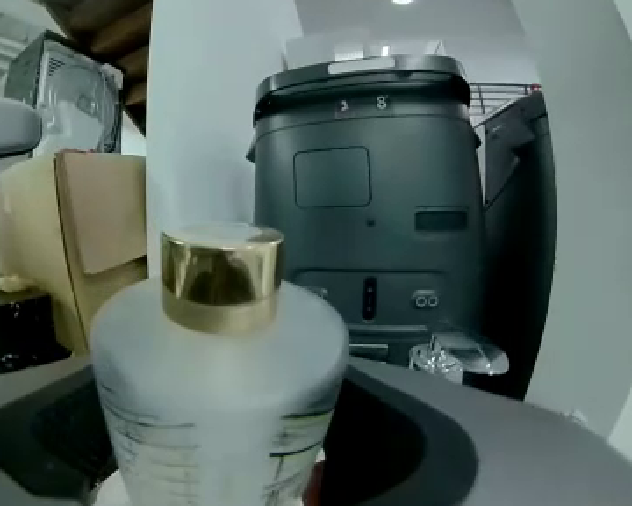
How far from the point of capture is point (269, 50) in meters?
1.223

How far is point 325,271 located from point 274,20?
171.0cm

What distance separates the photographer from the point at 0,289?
320 millimetres

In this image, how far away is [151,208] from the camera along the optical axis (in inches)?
21.24

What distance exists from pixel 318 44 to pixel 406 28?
4498 millimetres

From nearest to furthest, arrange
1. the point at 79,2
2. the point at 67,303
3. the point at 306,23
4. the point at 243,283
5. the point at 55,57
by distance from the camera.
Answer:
the point at 243,283, the point at 67,303, the point at 55,57, the point at 79,2, the point at 306,23

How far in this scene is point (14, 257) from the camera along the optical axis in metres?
0.406

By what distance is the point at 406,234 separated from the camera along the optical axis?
0.562 metres

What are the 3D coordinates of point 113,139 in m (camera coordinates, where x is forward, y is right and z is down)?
(1.116, -1.102, -0.646)

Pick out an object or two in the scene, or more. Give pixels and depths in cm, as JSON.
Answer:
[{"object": "frosted bottle", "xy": [222, 404], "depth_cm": 4.6}, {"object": "gold cap", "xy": [222, 274], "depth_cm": 5.1}]

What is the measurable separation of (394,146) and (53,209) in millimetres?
714

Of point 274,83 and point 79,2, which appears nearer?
point 274,83

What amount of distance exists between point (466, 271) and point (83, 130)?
162.8 cm

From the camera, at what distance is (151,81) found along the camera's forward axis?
495 millimetres

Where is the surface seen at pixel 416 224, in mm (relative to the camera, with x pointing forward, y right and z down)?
(559, 206, -56)

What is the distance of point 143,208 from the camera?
0.550m

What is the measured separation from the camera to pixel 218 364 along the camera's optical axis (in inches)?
1.98

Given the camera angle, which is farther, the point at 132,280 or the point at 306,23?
the point at 306,23
